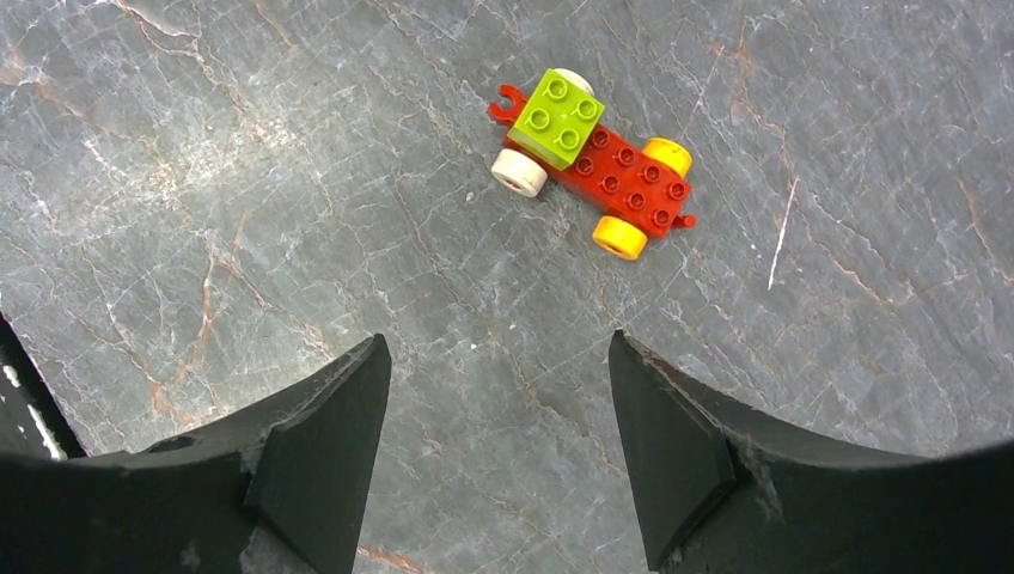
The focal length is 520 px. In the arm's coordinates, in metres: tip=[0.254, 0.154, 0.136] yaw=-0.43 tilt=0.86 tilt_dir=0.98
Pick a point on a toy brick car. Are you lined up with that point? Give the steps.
Toy brick car: at (624, 178)
Going straight down, the gripper lands at: (457, 311)
Offset right in the picture ≈ 0.082 m
Offset up in the picture ≈ 0.068 m
Picture right, in the arm's axes = (cos(yaw), sin(yaw)) = (cos(-0.43), sin(-0.43)) = (0.909, -0.417)
Picture up, in the arm's axes = (-sin(yaw), cos(yaw)) = (0.417, 0.909)
Move = offset right × picture right + offset up × picture up = 0.082 × (0.909, -0.417) + 0.068 × (0.417, 0.909) = (0.103, 0.028) m
New position = tip + move = (0.254, 0.154) + (0.103, 0.028) = (0.357, 0.182) m
Distance to move = √(0.103² + 0.028²) = 0.107 m
Lined up (within 0.02 m)? 0.107 ≥ 0.02, so no
